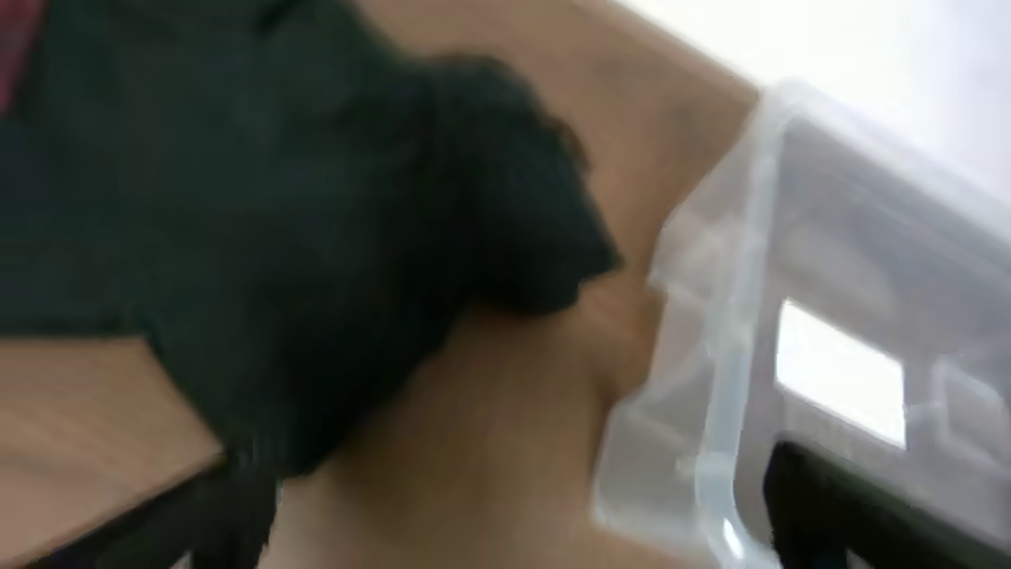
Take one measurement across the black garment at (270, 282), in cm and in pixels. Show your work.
Real size ≈ 22.1 cm
Edges: (211, 425), (374, 34)
Apparent size = √((374 - 211)² + (425 - 34)²) = 424 px
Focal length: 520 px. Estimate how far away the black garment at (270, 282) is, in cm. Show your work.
Distance = focal length × real size / apparent size = 520 × 22.1 / 424 = 27.1 cm
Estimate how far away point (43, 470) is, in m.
0.226
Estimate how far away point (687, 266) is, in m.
0.358
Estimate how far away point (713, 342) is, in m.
0.225
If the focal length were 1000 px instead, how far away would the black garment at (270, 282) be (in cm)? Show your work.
Distance = focal length × real size / apparent size = 1000 × 22.1 / 424 = 52.1 cm
